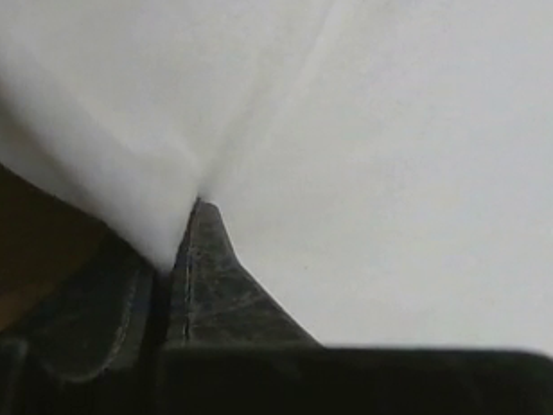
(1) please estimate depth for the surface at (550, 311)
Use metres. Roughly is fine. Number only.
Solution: 0.27
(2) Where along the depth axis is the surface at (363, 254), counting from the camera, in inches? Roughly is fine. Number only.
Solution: 8
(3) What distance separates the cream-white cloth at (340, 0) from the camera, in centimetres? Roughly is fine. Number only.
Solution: 16
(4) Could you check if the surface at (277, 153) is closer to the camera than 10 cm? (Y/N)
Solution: N
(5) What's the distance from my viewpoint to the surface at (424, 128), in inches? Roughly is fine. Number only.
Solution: 7
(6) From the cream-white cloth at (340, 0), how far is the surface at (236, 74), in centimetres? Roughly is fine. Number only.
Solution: 3
